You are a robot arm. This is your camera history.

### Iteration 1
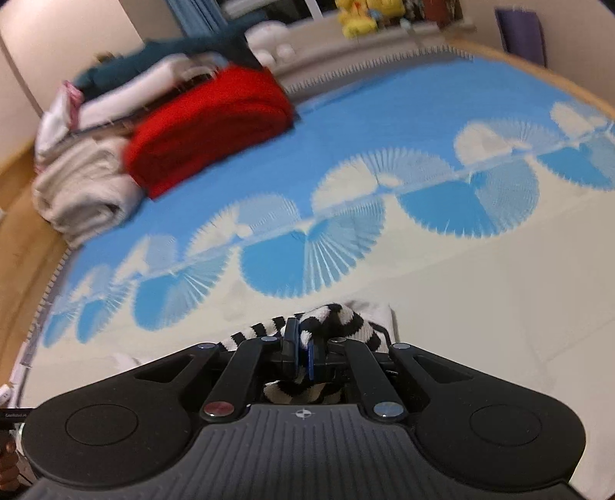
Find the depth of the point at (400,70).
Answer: Approximately 89.9 cm.
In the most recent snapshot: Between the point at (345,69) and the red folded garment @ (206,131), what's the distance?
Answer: Roughly 73.7 cm in a straight line.
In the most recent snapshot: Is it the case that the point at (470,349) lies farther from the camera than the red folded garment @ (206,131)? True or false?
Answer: False.

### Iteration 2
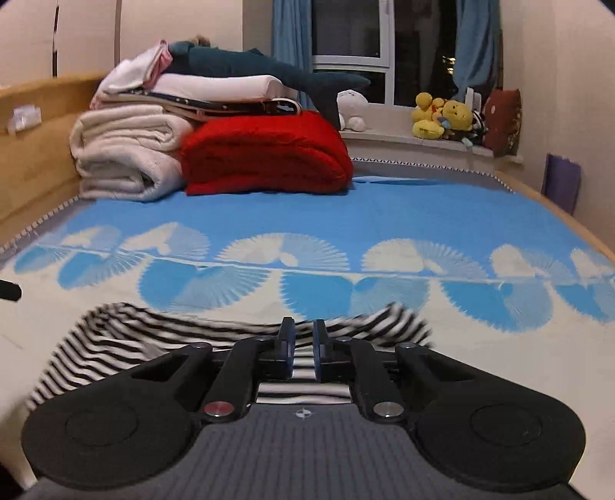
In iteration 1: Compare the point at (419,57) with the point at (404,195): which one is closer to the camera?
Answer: the point at (404,195)
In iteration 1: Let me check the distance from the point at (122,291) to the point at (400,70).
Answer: The distance is about 120.2 cm.
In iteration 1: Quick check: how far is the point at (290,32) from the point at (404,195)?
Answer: It's about 114.4 cm.
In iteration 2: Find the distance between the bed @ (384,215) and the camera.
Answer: Around 77.8 cm.
